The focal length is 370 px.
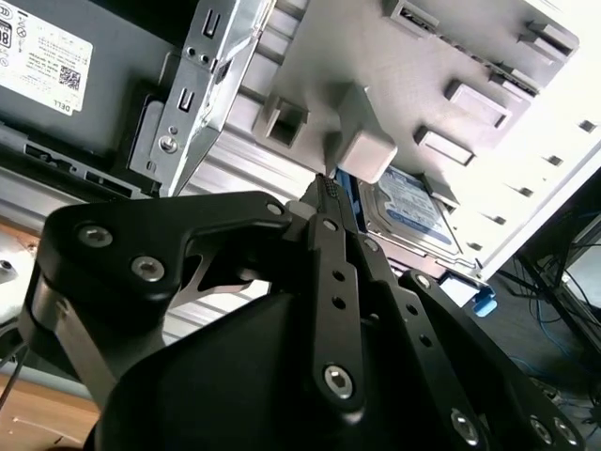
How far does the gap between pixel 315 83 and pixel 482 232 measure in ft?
0.818

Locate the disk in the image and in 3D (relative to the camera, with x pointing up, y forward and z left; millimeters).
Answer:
(413,211), at (9, 294, -91)

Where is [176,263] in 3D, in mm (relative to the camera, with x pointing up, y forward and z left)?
(-8, 77, 26)

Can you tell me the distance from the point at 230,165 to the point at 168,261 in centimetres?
31.8

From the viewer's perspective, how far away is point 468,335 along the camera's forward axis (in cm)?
9.9

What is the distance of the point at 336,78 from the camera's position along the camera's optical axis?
12.98 inches

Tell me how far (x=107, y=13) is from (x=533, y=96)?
0.317 metres

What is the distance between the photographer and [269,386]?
0.065 meters

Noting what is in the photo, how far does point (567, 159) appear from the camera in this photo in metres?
0.367

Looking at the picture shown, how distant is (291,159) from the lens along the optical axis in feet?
1.243

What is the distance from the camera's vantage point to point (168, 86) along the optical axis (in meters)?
0.191

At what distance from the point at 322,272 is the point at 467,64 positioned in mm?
304

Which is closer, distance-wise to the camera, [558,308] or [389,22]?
[389,22]

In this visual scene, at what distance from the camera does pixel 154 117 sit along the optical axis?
0.189m

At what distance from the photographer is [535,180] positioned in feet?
1.249

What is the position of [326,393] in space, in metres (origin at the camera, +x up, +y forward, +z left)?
(-0.028, 0.061, -0.004)

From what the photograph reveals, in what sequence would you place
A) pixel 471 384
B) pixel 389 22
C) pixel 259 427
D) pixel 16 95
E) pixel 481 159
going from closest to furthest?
pixel 259 427 → pixel 471 384 → pixel 16 95 → pixel 389 22 → pixel 481 159

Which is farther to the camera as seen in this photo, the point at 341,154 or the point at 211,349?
the point at 341,154
